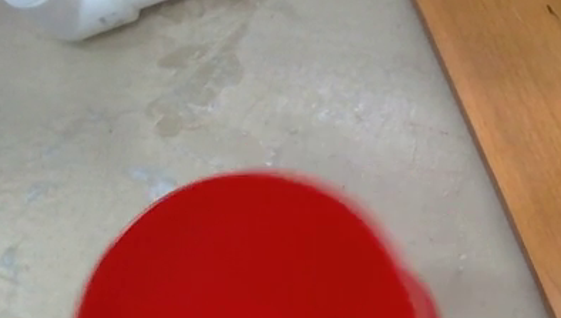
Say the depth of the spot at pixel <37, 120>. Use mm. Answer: The camera is 375 mm from the spot at pixel <37, 120>.
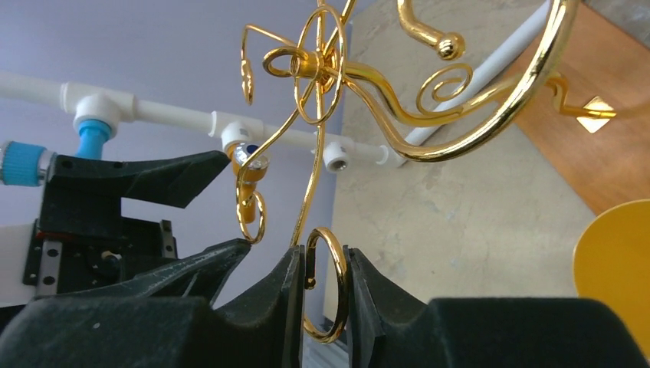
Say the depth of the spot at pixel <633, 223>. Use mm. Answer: The camera is 197 mm from the spot at pixel <633, 223>.
